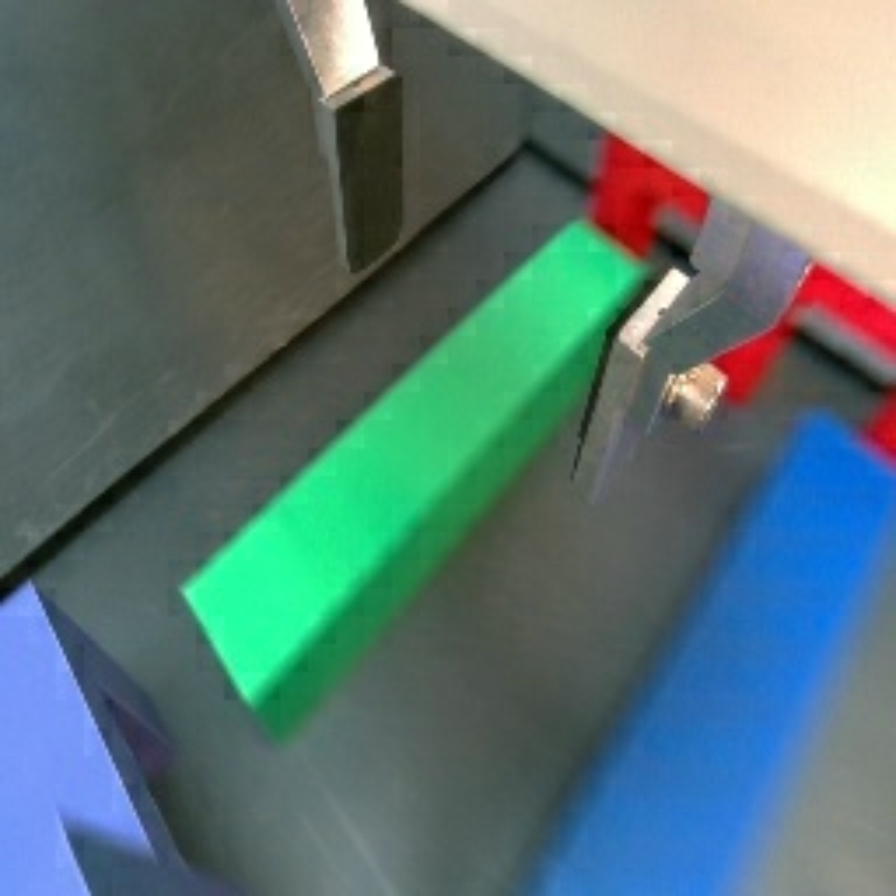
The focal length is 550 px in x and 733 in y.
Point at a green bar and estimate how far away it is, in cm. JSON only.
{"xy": [323, 572], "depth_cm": 17.0}
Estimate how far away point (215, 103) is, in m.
0.213
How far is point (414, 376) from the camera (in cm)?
20.6
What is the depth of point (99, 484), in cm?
21.4
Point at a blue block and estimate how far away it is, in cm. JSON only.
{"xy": [687, 792], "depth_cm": 14.2}
